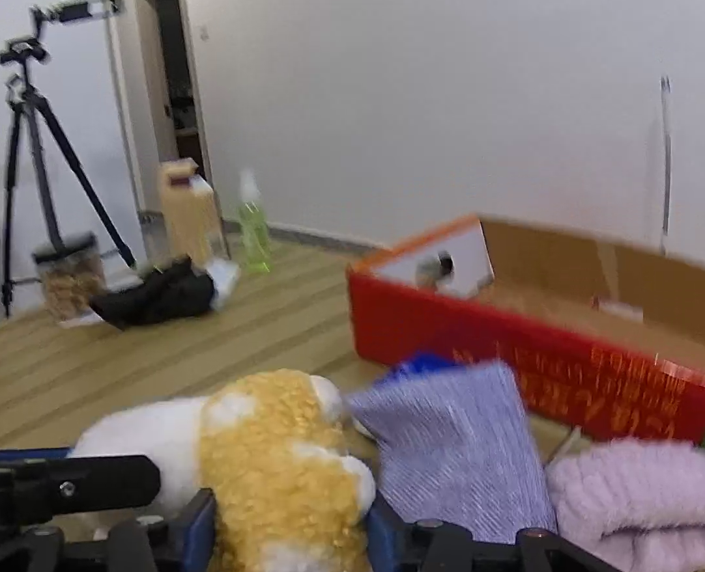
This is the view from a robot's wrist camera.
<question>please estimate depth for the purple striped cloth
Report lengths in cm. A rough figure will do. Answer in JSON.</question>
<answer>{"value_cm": 20}</answer>
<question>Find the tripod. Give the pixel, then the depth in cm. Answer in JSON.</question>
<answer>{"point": [42, 177], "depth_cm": 86}</answer>
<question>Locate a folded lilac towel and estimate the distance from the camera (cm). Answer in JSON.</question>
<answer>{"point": [641, 503], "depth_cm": 16}</answer>
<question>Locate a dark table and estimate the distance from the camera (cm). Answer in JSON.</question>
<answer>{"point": null, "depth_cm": null}</answer>
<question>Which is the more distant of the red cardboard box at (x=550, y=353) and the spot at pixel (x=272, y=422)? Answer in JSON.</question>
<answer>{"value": "red cardboard box at (x=550, y=353)"}</answer>
